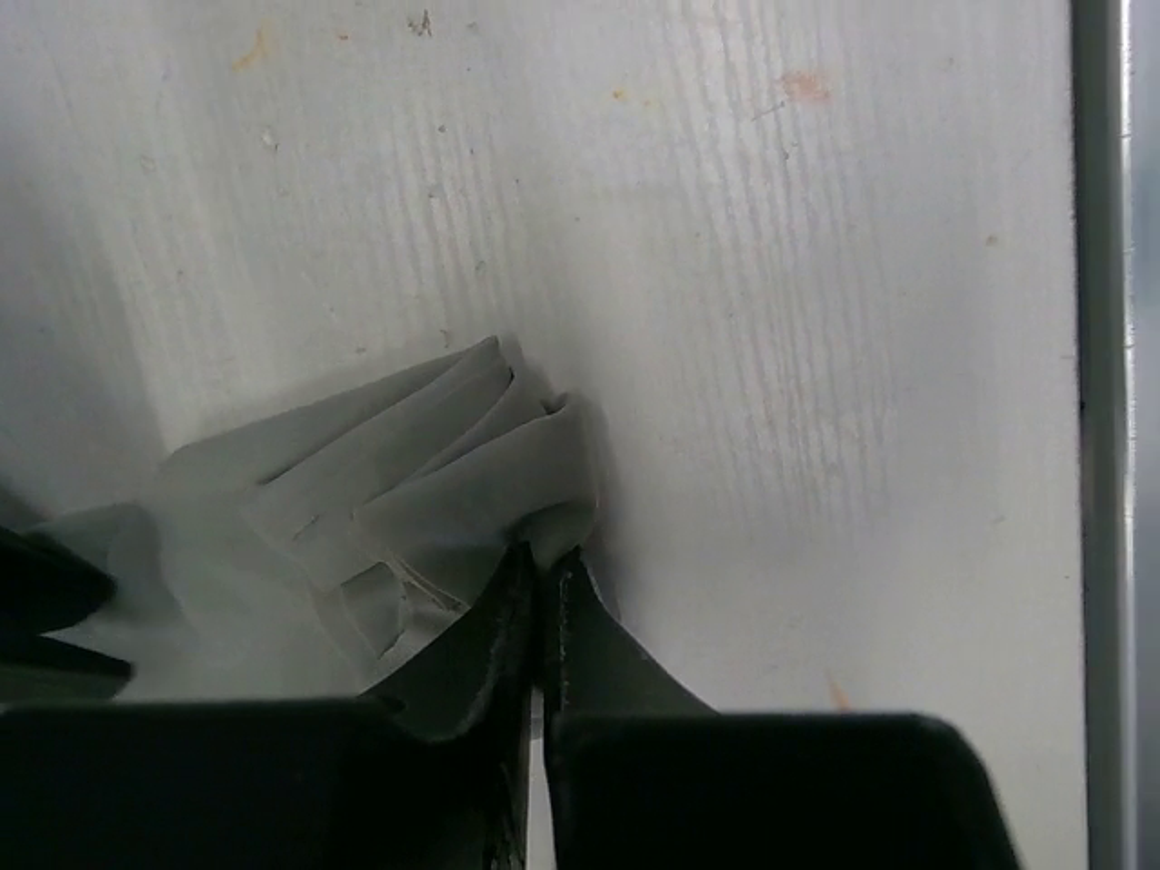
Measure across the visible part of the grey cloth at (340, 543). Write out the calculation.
Real span ≈ 12.5 cm
Opposite edges: (68, 641), (588, 456)
Span in pixels = √((588 - 68)² + (641 - 456)²) = 552 px
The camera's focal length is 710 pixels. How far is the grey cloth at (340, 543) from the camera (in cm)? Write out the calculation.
Distance = focal length · real span / span in pixels = 710 · 12.5 / 552 = 16.1 cm
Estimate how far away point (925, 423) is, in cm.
14.6
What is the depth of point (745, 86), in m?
0.129
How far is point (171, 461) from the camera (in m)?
0.148
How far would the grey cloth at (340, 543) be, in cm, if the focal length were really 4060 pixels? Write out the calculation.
Distance = focal length · real span / span in pixels = 4060 · 12.5 / 552 = 91.9 cm
